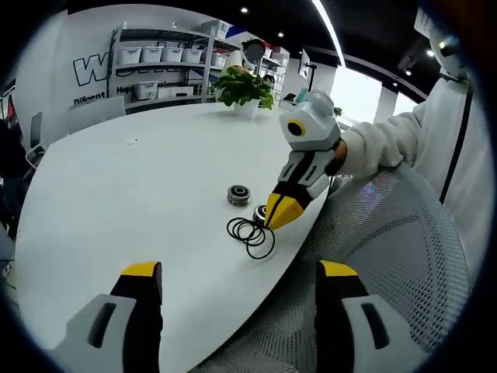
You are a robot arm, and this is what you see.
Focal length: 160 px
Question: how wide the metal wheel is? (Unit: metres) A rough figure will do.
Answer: 0.04 m.

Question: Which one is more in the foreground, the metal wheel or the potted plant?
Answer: The metal wheel.

